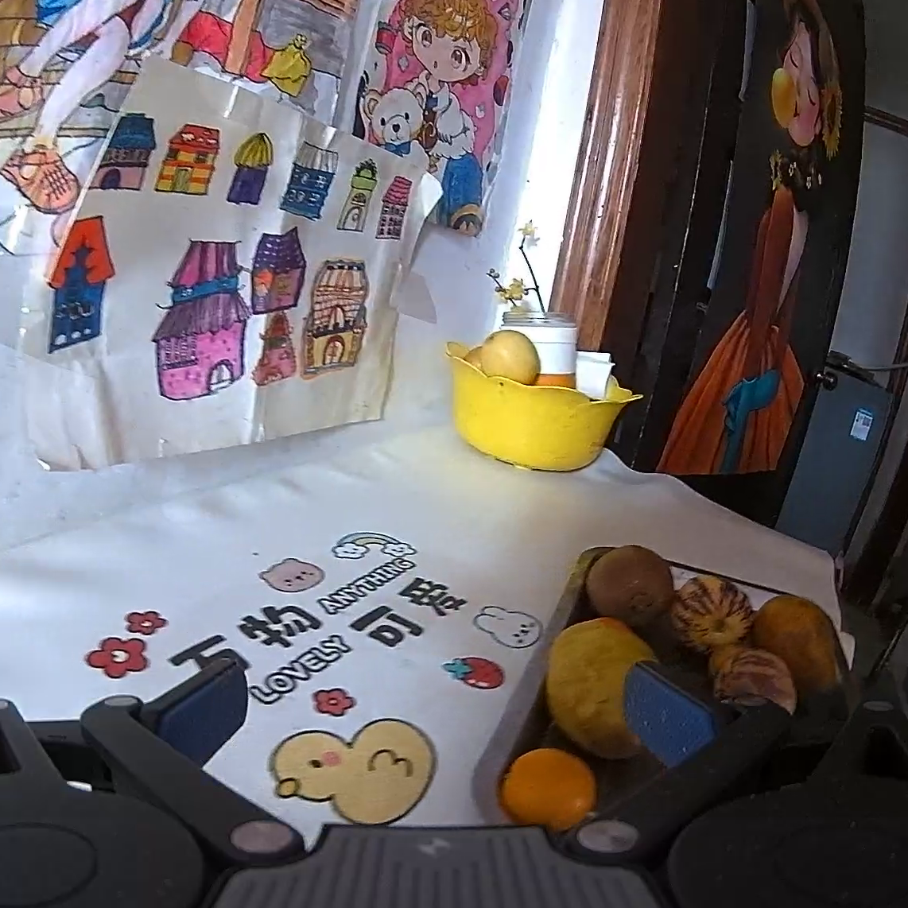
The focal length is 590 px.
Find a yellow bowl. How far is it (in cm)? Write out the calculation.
Pixel: (524, 425)
Endpoints: (454, 397), (609, 431)
Apparent size = sqrt((609 - 454)^2 + (431 - 397)^2) = 159 px
Real size ≈ 16.4 cm
Depth = focal length * real size / apparent size = 590 * 16.4 / 159 = 60.9 cm
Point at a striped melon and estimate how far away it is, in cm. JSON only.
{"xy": [709, 611], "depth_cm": 31.9}
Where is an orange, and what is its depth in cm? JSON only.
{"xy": [546, 787], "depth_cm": 20.0}
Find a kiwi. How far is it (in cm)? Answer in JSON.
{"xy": [630, 583], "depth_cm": 34.0}
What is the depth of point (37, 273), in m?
0.25
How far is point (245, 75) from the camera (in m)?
0.30
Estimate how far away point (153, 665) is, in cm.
24.8
